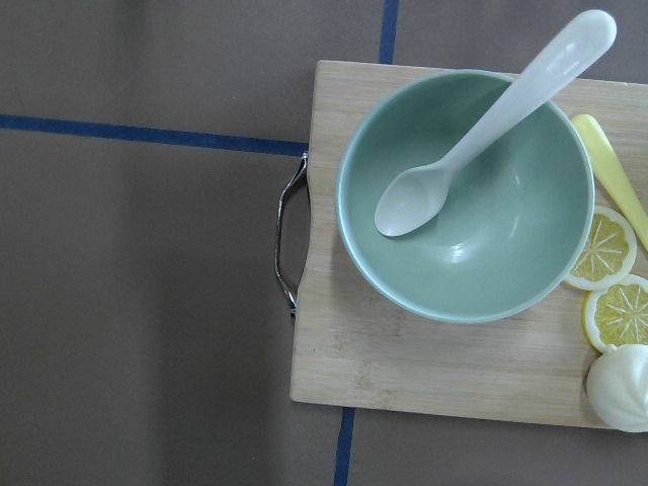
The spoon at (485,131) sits 10.0 inches from the camera.
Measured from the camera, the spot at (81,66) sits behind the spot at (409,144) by 1.9 inches.
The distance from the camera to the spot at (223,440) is 13.7 inches.
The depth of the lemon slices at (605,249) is 12.6 inches.
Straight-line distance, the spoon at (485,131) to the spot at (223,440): 11.1 inches.
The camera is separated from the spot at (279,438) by 13.7 inches.
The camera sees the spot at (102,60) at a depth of 13.3 inches.
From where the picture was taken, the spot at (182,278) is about 13.5 inches away.
